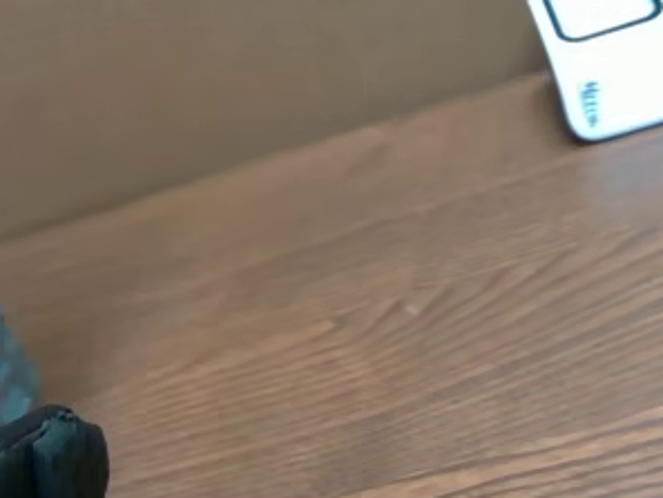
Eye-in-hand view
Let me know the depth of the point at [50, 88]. 0.654 m
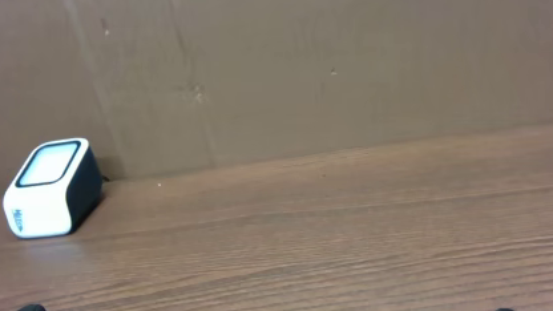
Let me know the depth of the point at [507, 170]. 0.493 m
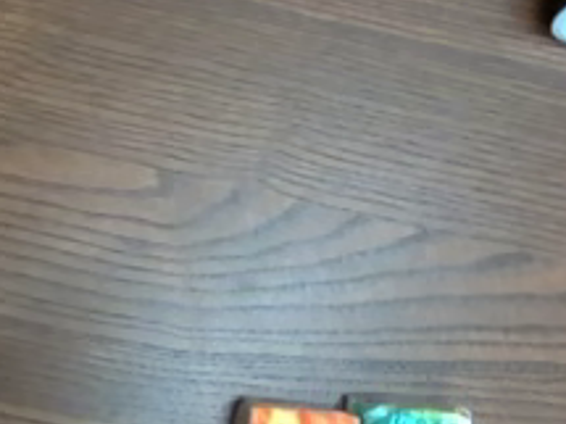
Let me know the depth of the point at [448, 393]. 0.432 m
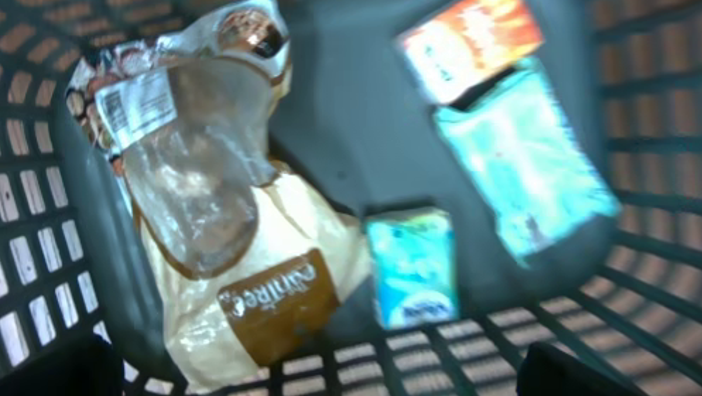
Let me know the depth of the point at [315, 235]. 0.272 m
